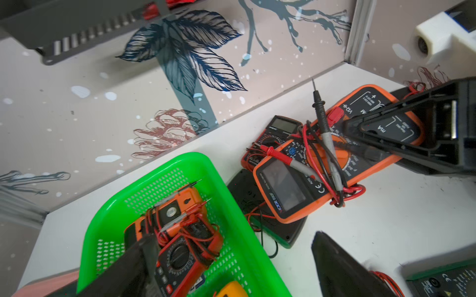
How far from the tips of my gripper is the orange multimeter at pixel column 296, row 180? About 129 mm.
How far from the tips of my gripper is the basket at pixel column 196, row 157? About 289 mm.
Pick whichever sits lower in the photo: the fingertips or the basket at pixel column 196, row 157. The fingertips.
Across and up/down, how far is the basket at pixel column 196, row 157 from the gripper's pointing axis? 86 mm left; 102 mm down.
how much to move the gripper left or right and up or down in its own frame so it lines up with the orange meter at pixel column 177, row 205 126 mm left; 190 mm down.
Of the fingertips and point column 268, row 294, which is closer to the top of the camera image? The fingertips.
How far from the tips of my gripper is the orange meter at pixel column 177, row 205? About 310 mm.
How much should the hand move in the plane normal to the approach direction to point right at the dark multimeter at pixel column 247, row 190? 27 mm right; 157 mm down.
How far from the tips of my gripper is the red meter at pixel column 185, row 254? About 245 mm.
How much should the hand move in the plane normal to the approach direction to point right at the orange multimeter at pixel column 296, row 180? 74 mm right; 38 mm down.
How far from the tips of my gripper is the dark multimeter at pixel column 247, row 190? About 272 mm.
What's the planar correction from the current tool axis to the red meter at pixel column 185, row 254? 85 mm left; 199 mm down.
